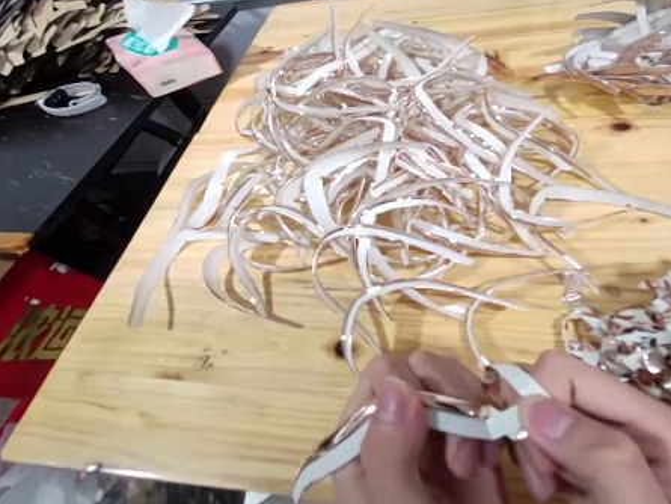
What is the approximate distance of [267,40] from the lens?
24.02 inches

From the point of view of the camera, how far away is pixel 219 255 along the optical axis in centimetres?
38.8

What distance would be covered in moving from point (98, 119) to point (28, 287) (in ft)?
1.149

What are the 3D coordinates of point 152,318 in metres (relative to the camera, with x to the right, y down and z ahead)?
(-0.138, 0.063, 0.398)

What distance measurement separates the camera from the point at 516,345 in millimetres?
314

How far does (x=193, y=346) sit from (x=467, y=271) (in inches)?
8.14

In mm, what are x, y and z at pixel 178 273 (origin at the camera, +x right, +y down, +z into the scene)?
(-128, 19, 415)

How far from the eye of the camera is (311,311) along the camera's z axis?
361 mm

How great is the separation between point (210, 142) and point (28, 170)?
0.198m

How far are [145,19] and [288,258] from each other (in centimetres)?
42.1

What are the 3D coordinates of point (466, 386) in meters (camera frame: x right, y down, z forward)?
(0.054, 0.070, 0.213)

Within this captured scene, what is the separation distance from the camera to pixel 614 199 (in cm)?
34.2

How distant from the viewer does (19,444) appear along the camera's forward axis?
14.75 inches

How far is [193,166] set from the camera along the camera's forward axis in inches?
19.96

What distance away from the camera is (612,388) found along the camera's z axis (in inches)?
7.16

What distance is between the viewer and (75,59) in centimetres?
61.7
